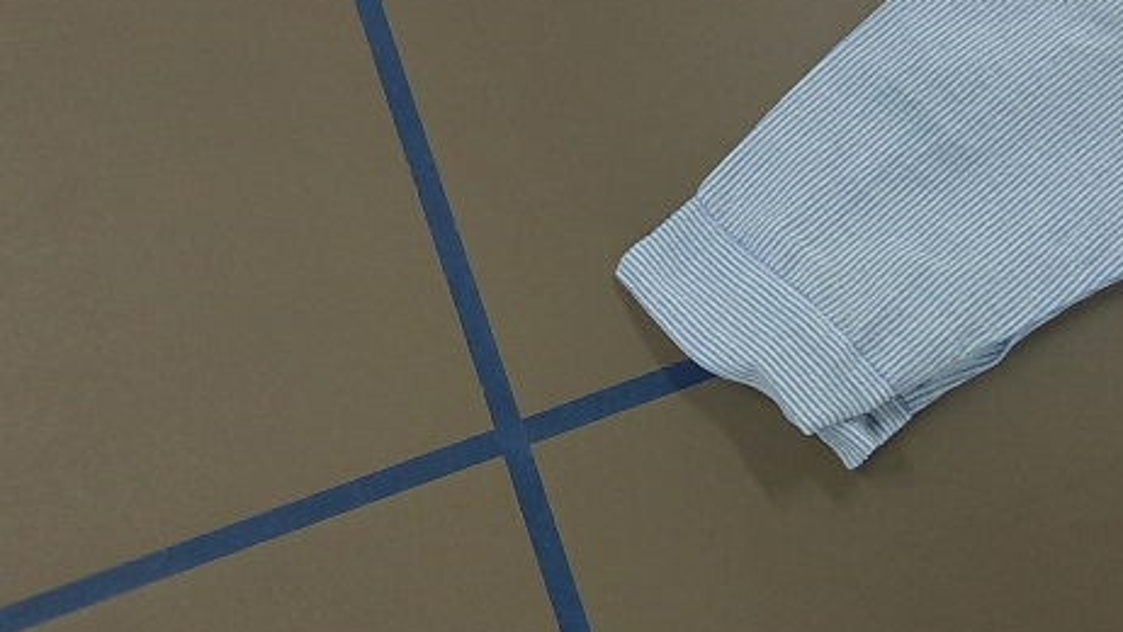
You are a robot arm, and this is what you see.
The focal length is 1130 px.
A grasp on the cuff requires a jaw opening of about 4.1 cm.
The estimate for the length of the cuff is 11.3 cm.
